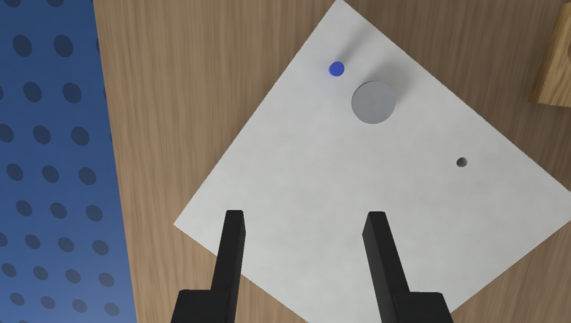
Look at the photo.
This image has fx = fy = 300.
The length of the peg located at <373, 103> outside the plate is 7 mm.
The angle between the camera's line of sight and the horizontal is 72 deg.
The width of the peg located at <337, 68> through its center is 7 mm.
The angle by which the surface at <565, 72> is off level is 0 deg.
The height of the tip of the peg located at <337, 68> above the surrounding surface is 39 mm.
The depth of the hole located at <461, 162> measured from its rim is 9 mm.
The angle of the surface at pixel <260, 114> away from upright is 90 deg.
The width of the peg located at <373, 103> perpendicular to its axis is 26 mm.
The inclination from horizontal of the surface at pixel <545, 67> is 90 deg.
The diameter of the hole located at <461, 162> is 7 mm.
